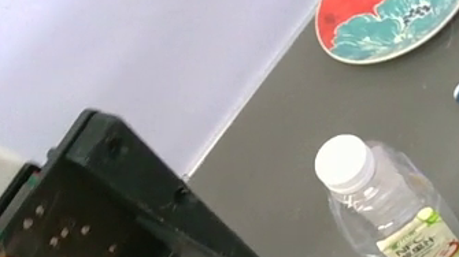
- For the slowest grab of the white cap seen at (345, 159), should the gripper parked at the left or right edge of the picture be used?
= left
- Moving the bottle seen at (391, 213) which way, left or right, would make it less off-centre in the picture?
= left
